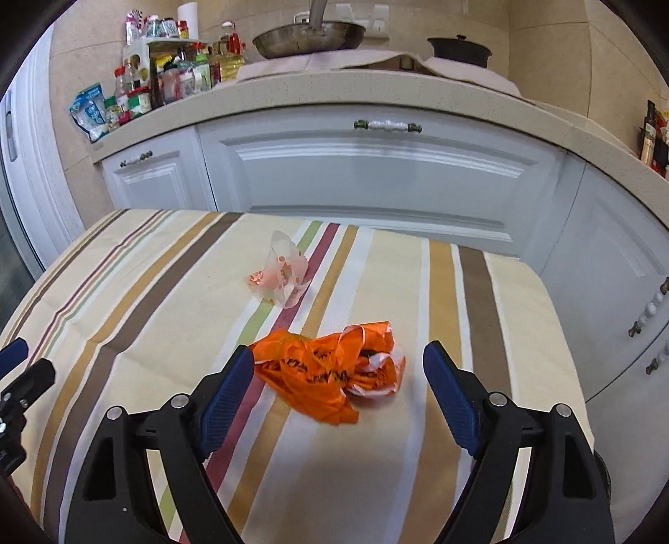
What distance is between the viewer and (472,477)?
0.143 ft

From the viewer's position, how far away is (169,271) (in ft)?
0.74

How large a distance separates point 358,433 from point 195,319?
0.484 ft

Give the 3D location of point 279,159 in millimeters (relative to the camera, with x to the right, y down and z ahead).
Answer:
(-116, -242, 459)

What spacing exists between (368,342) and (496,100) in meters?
0.47

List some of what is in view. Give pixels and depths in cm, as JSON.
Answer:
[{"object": "tabletop", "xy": [439, 481], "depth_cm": 9.6}, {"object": "orange wrapper", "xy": [330, 372], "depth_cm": 11.6}]

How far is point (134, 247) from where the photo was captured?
267 millimetres

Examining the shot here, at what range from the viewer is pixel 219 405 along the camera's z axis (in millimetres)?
74

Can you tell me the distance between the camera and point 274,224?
11.10 inches

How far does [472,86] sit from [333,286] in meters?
0.42

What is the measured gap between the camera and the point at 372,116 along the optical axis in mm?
382

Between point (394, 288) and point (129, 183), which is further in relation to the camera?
point (129, 183)

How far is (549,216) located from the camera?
0.44 m

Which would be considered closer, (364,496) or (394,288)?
(364,496)

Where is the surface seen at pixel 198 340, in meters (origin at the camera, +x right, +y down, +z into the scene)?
(-0.103, 0.043, 0.167)

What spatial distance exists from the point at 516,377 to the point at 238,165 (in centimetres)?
56.7

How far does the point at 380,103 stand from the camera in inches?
14.26

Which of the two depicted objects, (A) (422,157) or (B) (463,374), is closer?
(B) (463,374)
